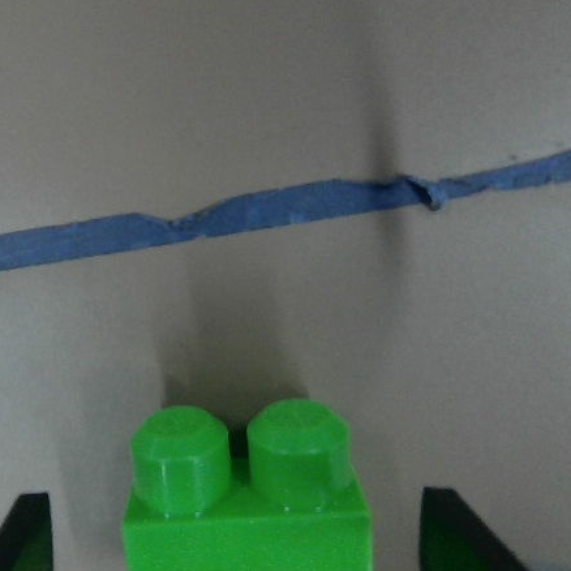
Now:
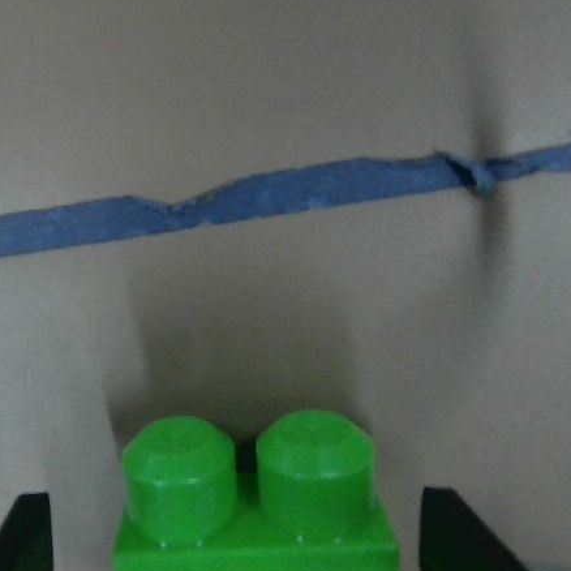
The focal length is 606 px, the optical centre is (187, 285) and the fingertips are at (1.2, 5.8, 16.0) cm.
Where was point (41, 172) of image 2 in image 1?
[58, 193]
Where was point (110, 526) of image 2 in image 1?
[118, 507]
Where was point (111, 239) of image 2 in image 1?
[119, 250]
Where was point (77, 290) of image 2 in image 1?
[90, 295]
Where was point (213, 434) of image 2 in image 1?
[209, 420]
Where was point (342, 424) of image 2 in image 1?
[321, 410]
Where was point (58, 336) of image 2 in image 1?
[72, 337]
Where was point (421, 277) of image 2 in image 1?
[388, 282]
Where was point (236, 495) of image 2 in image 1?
[230, 473]
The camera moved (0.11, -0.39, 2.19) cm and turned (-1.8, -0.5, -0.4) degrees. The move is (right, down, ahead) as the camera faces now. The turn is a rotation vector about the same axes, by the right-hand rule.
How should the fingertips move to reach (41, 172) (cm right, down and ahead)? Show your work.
Same point in image 1: (58, 193)
Lens distortion: small
Without the rotation = (58, 193) rotated by (1.8, 0.5, 0.4) degrees = (64, 173)
Parallax in x = 64 - 41 = 23 px
Pixels from centre = 64 - 187 = -123 px
Depth = (focal length * move right - pixels from centre * move ahead) / parallax = (606 * 0.11 - (-123) * 2.19) / 23 = (66.66 - (-269.37)) / 23 = 336.03 / 23 = 14.6 cm
Right of the camera = (x - centre x) * depth / focal length = (41 - 187) * 14.6 / 606 = -3.5 cm
Down from the camera = (y - centre y) * depth / focal length = (172 - 285) * 14.6 / 606 = -2.7 cm
From the fingertips = (right, down, depth) - fingertips = (-3.5, -2.7, 14.6) - (1.2, 5.8, 16.0) = (-4.7, -8.5, -1.4) cm
Between the fingers? no
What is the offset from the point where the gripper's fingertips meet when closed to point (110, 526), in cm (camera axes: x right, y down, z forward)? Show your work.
Same point in image 1: (118, 507)
Lens distortion: small
Without the rotation = (118, 507) rotated by (1.8, 0.5, 0.4) degrees = (123, 485)
Parallax in y = 485 - 526 = -41 px
Pixels from centre = 485 - 285 = 200 px
Depth = (focal length * move down - pixels from centre * move ahead) / parallax = (606 * (-0.39) - 200 * 2.19) / (-41) = (-236.34 - 438) / (-41) = -674.34 / (-41) = 16.4 cm
Right of the camera = (x - centre x) * depth / focal length = (110 - 187) * 16.4 / 606 = -2.1 cm
Down from the camera = (y - centre y) * depth / focal length = (526 - 285) * 16.4 / 606 = 6.5 cm
From the fingertips = (right, down, depth) - fingertips = (-2.1, 6.5, 16.4) - (1.2, 5.8, 16.0) = (-3.3, 0.7, 0.4) cm
Between the fingers? maybe
